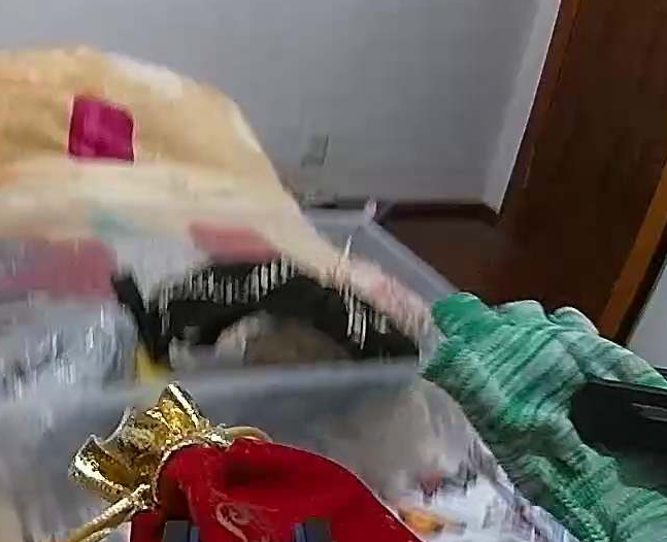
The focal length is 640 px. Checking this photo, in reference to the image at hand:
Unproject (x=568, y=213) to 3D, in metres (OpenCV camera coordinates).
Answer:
(0.859, -0.231, 2.211)

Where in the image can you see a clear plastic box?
(146, 373)

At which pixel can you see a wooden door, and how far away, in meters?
(642, 2), 1.848 meters

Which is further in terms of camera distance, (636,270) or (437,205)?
(437,205)

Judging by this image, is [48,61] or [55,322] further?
[48,61]

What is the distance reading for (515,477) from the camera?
0.177 metres

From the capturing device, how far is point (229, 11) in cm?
161.2

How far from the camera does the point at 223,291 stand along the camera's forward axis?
0.254 m

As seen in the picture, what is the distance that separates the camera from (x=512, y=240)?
245.8 cm

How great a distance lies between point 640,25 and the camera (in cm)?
186.9

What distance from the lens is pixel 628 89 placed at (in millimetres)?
1943

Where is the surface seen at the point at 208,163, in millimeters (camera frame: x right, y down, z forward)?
(-161, -145, 820)

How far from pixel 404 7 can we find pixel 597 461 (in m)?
1.964

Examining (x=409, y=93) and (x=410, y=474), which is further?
(x=409, y=93)

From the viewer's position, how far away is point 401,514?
0.279 meters

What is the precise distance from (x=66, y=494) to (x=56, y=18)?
1477 millimetres

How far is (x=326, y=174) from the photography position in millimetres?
2072

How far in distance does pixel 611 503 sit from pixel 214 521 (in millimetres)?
116

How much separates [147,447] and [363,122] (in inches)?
78.61
